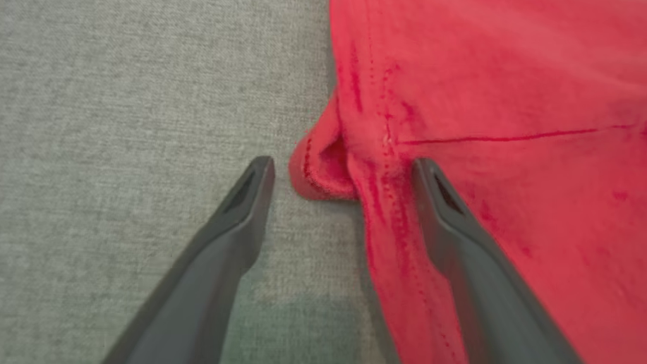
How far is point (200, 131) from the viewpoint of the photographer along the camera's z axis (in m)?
0.113

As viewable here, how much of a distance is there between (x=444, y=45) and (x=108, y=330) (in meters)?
0.131

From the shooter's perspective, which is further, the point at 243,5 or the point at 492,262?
the point at 243,5

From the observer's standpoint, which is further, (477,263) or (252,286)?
(252,286)

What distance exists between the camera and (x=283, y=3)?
13.7 centimetres

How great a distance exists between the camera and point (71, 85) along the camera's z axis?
0.112 metres

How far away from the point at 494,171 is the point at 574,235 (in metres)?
0.040

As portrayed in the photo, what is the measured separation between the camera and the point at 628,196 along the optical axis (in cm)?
12.2

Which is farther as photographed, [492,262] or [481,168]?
[481,168]

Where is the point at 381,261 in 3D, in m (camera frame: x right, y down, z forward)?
(0.017, 0.023, 0.105)

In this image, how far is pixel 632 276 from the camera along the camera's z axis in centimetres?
11.5

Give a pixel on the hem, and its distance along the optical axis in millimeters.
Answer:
(330, 168), 110 millimeters

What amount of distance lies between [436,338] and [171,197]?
8.9 centimetres

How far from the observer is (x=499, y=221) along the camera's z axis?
0.368 feet

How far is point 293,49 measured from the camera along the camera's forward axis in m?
0.129

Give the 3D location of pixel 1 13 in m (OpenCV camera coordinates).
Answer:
(-0.118, -0.061, 0.117)

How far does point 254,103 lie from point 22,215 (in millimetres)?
76

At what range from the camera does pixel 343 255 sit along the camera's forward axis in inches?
4.26
